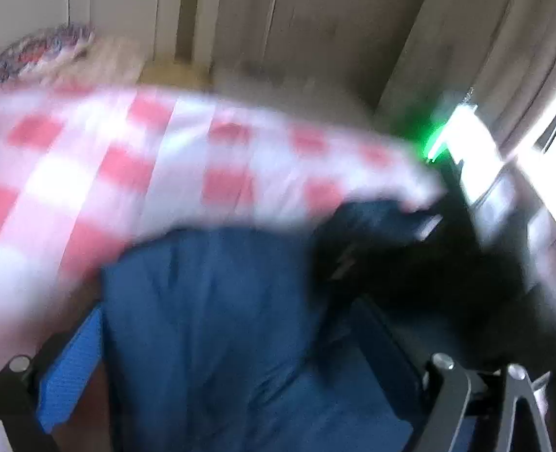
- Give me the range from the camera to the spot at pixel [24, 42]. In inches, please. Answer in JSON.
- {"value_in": 20.5}
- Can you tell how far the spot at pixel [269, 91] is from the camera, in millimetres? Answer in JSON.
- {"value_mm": 834}
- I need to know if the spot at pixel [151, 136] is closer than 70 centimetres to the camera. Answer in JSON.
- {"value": true}
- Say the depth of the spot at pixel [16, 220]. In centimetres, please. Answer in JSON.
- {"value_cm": 16.6}
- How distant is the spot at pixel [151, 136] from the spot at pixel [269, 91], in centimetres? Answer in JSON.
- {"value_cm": 60.7}
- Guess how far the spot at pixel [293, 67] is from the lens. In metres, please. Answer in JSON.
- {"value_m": 1.004}
